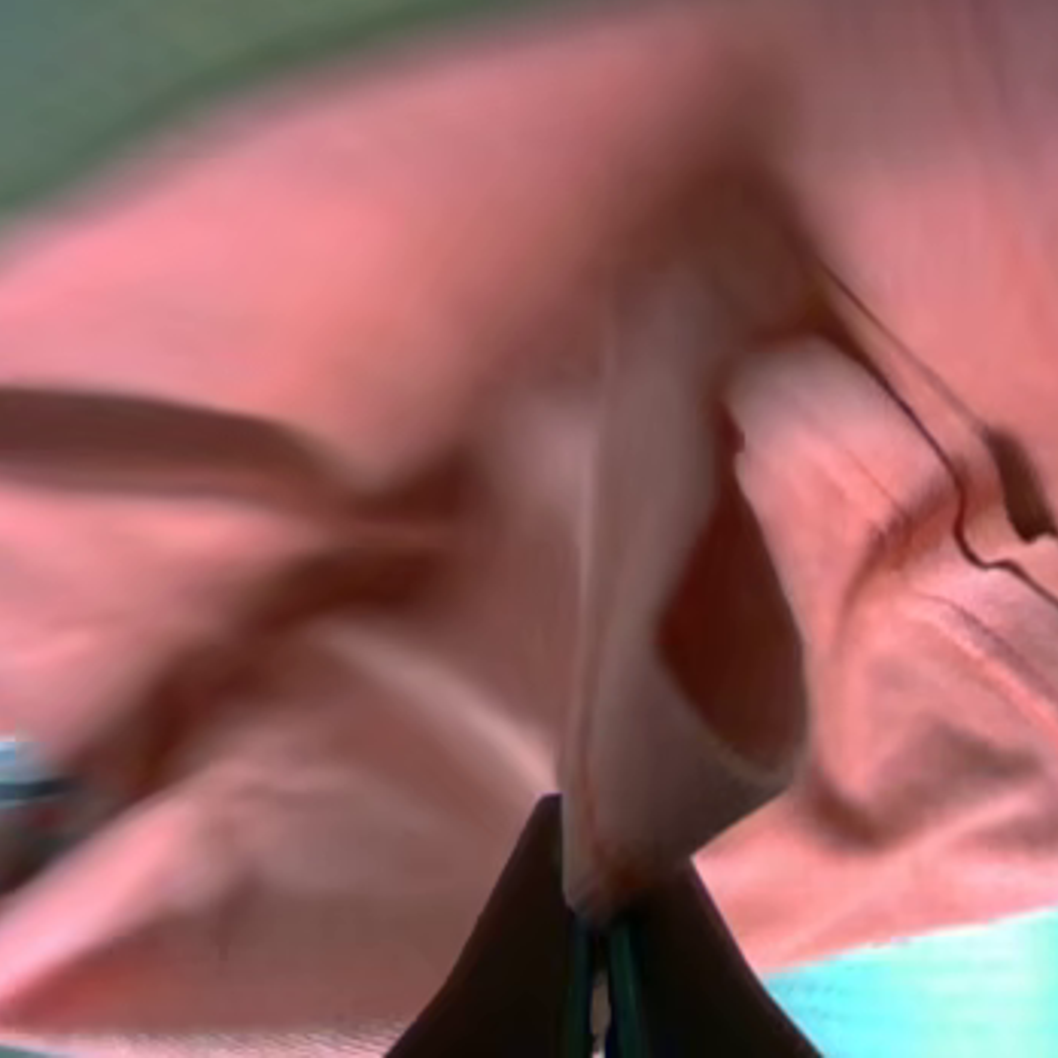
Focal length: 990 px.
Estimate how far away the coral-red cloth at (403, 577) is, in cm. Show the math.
True size ≈ 19.1 cm
Endpoints: (298, 82), (474, 909)
Size in pixels = √((474 − 298)² + (909 − 82)²) = 846 px
Distance = focal length × true size / size in pixels = 990 × 19.1 / 846 = 22.4 cm
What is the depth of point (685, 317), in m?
0.191
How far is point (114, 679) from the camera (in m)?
0.281
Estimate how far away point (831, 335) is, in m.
0.185
